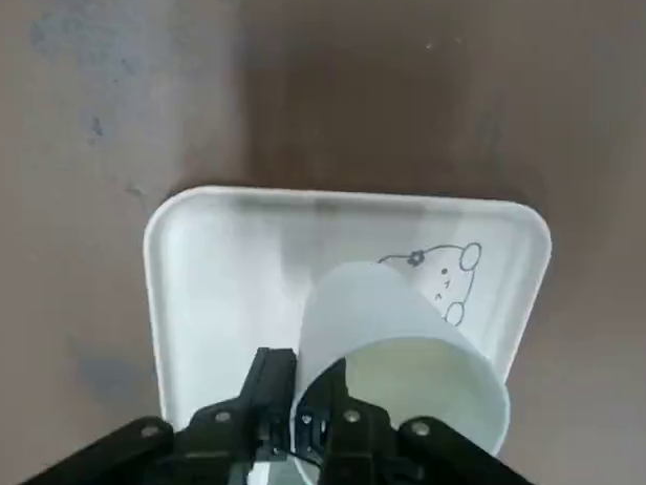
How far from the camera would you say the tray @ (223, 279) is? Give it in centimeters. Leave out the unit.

22.3

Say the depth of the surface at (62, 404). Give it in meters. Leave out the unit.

0.251

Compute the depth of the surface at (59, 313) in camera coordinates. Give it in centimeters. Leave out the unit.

22.4

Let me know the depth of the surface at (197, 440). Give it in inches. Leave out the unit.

3.7

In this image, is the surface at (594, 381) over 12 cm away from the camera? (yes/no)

Yes

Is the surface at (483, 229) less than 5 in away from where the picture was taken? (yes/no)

No

